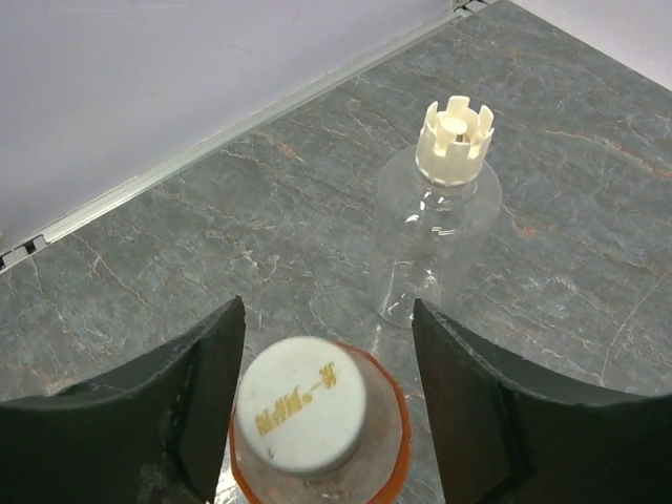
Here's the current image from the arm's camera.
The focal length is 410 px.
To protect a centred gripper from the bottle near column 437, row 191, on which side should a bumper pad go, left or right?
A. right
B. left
A
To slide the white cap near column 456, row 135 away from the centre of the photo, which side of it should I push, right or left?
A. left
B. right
A
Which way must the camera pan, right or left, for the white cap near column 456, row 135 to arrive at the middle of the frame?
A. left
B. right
B
